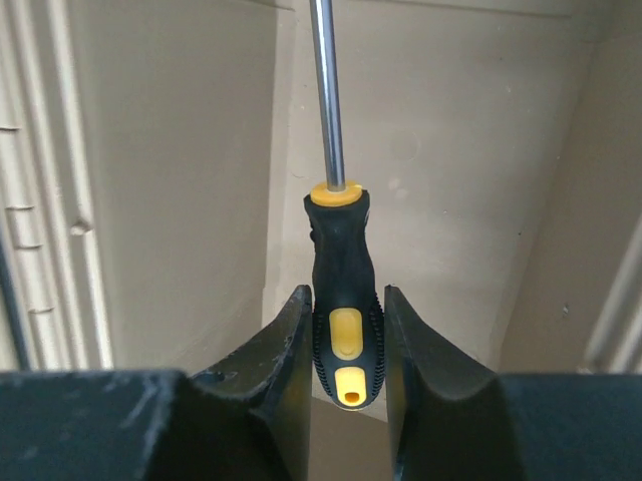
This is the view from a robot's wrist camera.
Could you estimate how far the spot at [527, 366] is from the camera?
[A] 10.6 cm
[B] 22.5 cm
[C] 2.4 cm
[D] 5.0 cm
=> B
Ranking the spot at [178, 35] and the spot at [309, 250] by distance from the camera, which comes out farther?
[A] the spot at [178, 35]
[B] the spot at [309, 250]
=> B
Of the spot at [428, 344] and the spot at [54, 120], which one is farther from the camera?
[A] the spot at [54, 120]
[B] the spot at [428, 344]
=> A
Could you work out the distance between the spot at [178, 35] and the spot at [527, 366]?
[A] 2.6 cm
[B] 5.5 cm
[C] 11.5 cm
[D] 24.1 cm
=> D
From this vantage point, how far off is the spot at [526, 21]?
[A] 12.5 cm
[B] 80.8 cm
[C] 23.3 cm
[D] 43.4 cm
=> C
Where along the depth axis is the spot at [183, 308], counting from the camera?
[A] 11.9 cm
[B] 55.1 cm
[C] 25.6 cm
[D] 5.5 cm
=> C
